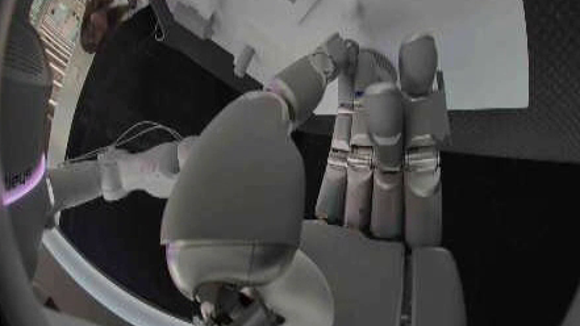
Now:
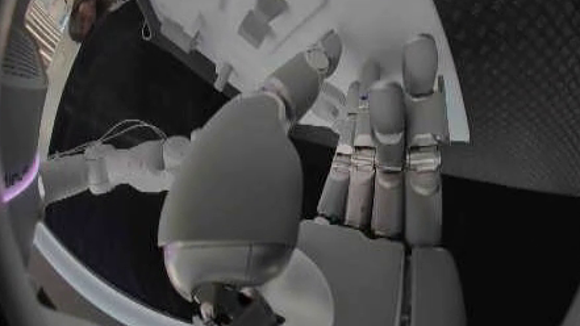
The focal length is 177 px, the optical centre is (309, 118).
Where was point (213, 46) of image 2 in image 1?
[232, 27]
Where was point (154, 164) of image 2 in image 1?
[168, 168]
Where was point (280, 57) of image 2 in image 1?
[315, 23]
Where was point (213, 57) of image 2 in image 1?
[231, 44]
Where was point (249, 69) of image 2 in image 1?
[274, 48]
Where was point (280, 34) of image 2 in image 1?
out of view
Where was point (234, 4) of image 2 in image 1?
out of view
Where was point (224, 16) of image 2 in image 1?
out of view
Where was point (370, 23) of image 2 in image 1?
out of view
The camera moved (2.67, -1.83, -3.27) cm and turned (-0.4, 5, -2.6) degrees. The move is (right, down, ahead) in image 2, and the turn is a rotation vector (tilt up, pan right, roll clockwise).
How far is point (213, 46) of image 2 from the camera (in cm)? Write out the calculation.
Match in image 1: (232, 27)
Lens distortion: too large to triangulate
Depth by eye ≈ 25.6 cm
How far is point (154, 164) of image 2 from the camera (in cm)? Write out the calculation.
Match in image 1: (168, 168)
Lens distortion: too large to triangulate
Depth by eye ≈ 33.7 cm
